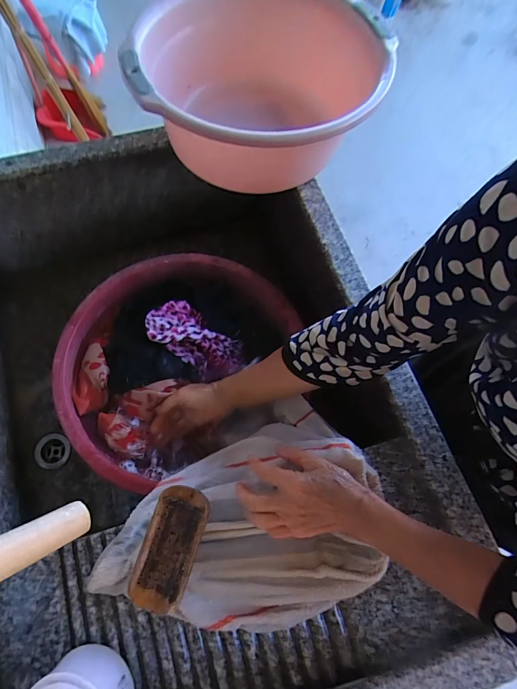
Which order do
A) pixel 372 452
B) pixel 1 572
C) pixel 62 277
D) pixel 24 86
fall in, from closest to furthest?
pixel 1 572
pixel 372 452
pixel 62 277
pixel 24 86

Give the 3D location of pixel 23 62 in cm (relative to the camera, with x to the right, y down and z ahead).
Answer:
(-81.0, -94.6, 122.6)

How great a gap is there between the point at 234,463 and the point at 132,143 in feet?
1.628

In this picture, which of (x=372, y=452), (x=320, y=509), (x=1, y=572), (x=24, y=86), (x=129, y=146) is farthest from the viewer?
(x=24, y=86)

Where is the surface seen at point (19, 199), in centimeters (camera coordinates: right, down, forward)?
(-38.6, -22.6, 54.8)

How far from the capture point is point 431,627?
0.351 m

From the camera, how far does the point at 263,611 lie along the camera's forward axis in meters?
0.350

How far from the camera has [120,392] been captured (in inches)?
19.35

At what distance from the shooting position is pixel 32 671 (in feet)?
1.105

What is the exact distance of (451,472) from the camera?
1.272 feet

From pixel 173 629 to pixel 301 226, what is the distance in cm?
58.2

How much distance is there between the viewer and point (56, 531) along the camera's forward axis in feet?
0.641

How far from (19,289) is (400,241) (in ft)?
4.747

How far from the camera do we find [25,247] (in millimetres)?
619

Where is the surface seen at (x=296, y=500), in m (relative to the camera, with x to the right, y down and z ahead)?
(0.039, 0.167, 0.348)

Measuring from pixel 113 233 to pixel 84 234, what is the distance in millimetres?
53

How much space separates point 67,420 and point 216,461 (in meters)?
0.217

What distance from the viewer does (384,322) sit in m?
0.312

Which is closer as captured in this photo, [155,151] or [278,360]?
[278,360]

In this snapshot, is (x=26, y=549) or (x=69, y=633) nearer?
(x=26, y=549)

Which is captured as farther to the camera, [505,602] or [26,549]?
[505,602]

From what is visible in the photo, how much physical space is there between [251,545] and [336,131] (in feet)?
1.584

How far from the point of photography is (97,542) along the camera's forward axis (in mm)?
391
